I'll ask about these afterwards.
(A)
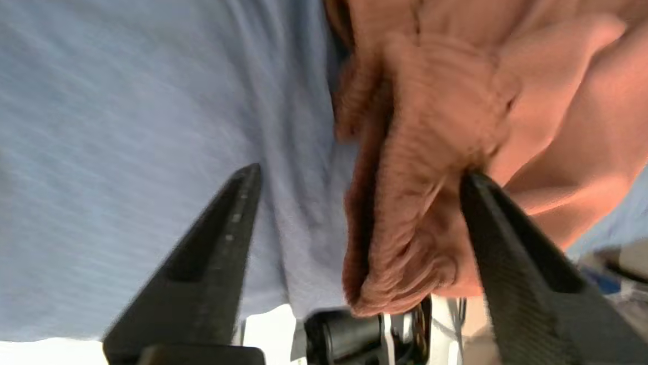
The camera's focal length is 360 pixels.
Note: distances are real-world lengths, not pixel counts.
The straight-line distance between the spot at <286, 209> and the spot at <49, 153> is 4.1 inches.
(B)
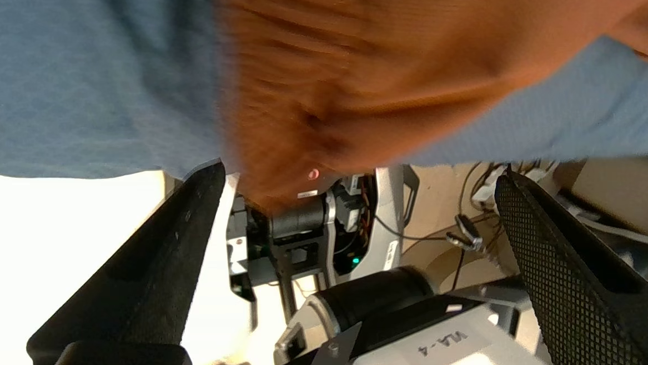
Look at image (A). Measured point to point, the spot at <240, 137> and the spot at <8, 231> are 4.5 inches apart.
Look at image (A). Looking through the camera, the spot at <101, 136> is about 6.2 inches away.
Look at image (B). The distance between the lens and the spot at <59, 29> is 5.9 inches.
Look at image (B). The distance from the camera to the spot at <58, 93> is 6.6 inches.
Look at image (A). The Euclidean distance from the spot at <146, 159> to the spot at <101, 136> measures 0.8 inches.
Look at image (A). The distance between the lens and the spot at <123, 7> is 5.7 inches.
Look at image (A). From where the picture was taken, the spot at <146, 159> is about 6.5 inches away.
